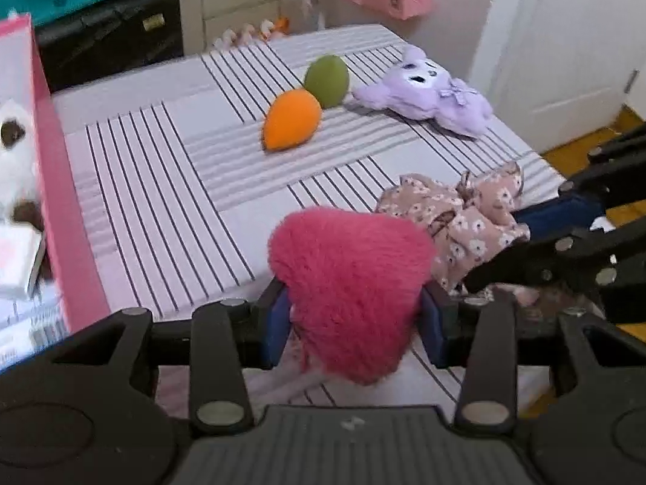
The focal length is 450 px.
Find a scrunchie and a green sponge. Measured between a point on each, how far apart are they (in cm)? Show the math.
Scrunchie: at (457, 215), depth: about 16.9 cm
Green sponge: at (327, 80), depth: about 35.9 cm
Difference across the image: about 11.0 cm
Depth difference = 35.9 - 16.9 = 19.0 cm
Straight-line distance = sqrt(difference across the image^2 + depth difference^2) = sqrt(11.0^2 + 19.0^2) = 22.0 cm
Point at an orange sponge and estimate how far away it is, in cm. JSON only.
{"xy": [292, 118], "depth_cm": 32.2}
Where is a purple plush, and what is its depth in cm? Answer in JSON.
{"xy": [424, 94], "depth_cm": 35.9}
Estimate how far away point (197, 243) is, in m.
0.269
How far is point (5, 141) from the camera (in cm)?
22.0
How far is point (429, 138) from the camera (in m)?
0.369
